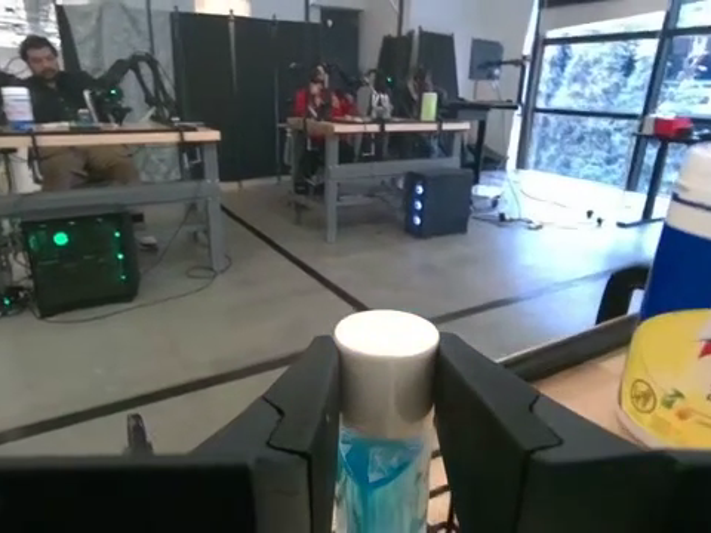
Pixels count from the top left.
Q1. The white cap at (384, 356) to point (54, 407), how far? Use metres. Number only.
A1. 2.05

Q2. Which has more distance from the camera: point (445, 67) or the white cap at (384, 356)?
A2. point (445, 67)

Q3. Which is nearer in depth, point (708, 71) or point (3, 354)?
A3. point (3, 354)

